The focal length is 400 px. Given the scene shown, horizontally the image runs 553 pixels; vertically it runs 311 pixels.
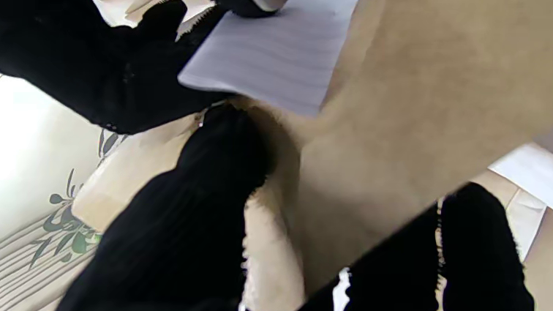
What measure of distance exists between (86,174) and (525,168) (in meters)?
0.702

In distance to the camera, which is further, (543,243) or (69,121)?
(69,121)

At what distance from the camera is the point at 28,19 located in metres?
0.105

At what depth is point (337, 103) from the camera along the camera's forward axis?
0.381 ft

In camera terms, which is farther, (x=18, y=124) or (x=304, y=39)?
(x=18, y=124)

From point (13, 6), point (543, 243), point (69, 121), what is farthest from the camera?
point (69, 121)

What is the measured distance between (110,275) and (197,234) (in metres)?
0.016

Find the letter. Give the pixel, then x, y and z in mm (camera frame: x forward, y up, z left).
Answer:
(281, 46), at (119, 33, -1)

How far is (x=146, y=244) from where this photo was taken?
0.224 ft

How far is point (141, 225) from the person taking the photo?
71mm

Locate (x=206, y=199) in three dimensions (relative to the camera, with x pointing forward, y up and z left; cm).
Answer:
(7.7, -0.8, 1.3)

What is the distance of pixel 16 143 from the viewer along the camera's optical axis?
2.856 feet

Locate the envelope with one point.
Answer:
[485, 23]

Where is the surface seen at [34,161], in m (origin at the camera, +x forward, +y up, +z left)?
(0.817, -0.012, 0.494)

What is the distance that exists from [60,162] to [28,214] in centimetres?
11.1

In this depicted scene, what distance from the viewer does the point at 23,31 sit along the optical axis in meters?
0.105

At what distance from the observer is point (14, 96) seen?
978mm

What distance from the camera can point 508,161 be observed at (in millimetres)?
473

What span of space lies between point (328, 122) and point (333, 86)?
11 millimetres
